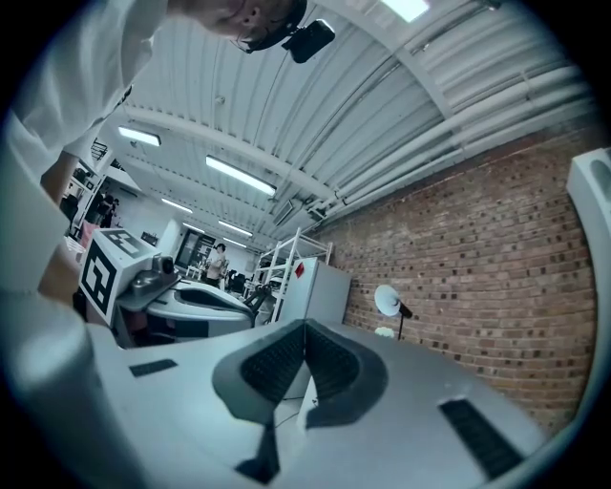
Can you tell me which is farther away, pixel [186, 234] or the lamp at [388, 301]?
Pixel [186, 234].
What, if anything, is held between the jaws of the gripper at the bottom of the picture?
The gripper does not appear to be holding anything.
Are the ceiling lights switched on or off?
The ceiling lights are switched on.
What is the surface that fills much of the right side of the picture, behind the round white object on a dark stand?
It is a brick wall.
